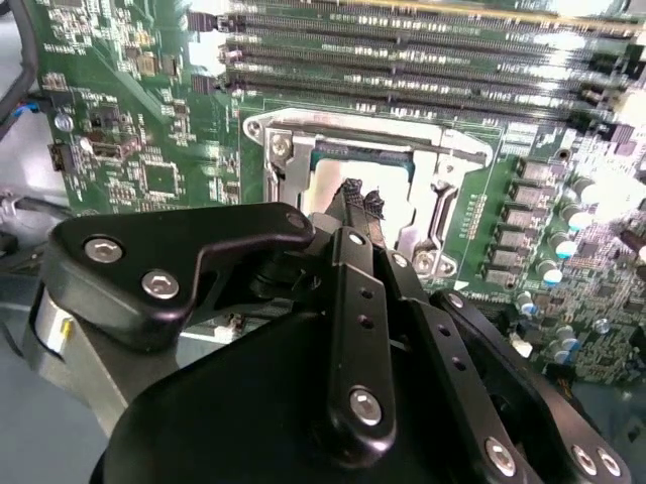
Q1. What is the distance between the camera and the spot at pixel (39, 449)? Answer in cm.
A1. 16.7

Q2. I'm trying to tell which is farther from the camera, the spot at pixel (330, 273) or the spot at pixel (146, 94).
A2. spot at pixel (146, 94)

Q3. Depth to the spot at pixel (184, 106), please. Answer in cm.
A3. 16.7

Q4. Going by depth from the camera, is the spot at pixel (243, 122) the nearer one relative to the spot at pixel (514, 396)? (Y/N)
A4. N.

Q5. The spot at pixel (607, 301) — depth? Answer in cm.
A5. 19.0

